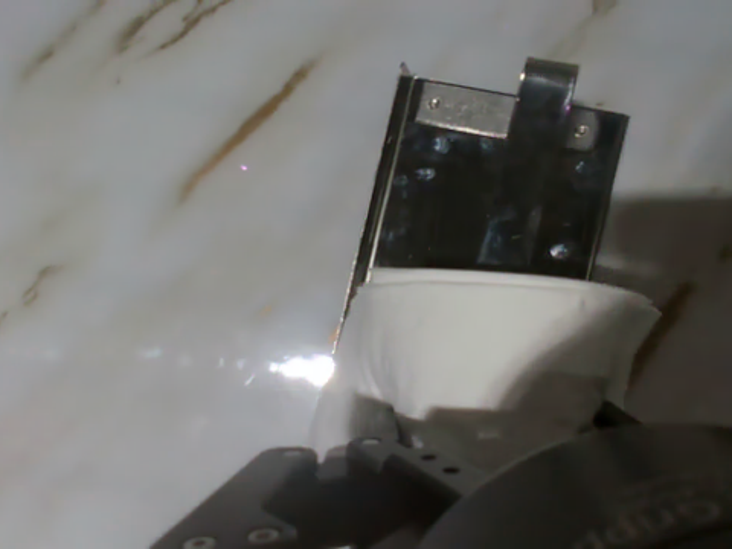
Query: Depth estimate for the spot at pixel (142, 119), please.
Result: About 32.9 cm.
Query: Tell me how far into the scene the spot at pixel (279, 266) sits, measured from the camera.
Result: About 31.9 cm from the camera.
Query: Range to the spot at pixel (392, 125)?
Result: The camera is 31.5 cm from the spot at pixel (392, 125).
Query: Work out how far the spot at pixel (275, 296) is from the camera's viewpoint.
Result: About 31.8 cm from the camera.
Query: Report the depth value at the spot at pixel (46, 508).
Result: The depth is 32.2 cm.
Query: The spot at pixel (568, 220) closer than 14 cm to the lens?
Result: No.
